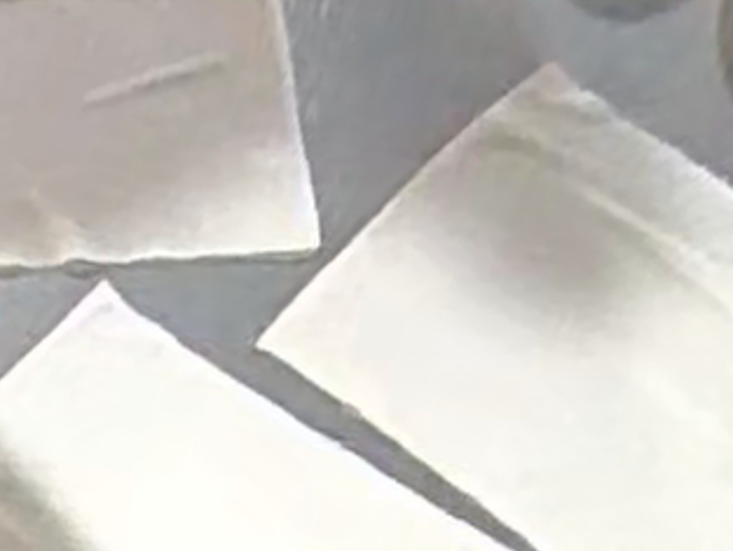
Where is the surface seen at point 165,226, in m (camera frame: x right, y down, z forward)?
(-0.085, -0.021, 0.752)

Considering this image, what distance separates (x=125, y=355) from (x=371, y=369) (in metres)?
0.100

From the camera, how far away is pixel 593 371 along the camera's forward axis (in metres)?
0.745

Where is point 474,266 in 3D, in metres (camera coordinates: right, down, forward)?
(0.045, -0.004, 0.770)

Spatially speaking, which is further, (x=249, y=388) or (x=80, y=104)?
(x=80, y=104)

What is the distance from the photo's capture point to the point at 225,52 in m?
0.824

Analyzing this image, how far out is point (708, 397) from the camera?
2.438 feet

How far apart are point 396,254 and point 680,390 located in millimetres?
126

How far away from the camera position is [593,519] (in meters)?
0.702

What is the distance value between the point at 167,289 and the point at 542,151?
18.2cm

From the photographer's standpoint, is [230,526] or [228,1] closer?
[230,526]

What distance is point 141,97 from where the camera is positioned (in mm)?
801

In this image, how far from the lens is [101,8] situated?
0.830 meters

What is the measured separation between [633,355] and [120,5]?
0.939ft

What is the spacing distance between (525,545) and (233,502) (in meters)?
0.114

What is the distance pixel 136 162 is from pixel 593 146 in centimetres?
20.2

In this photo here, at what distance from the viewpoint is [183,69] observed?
0.815 meters

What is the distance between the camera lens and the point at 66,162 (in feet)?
2.521

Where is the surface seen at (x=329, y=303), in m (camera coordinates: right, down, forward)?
(-0.016, 0.012, 0.746)

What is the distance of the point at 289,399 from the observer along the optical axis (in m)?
0.720

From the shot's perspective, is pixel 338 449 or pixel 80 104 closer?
pixel 338 449
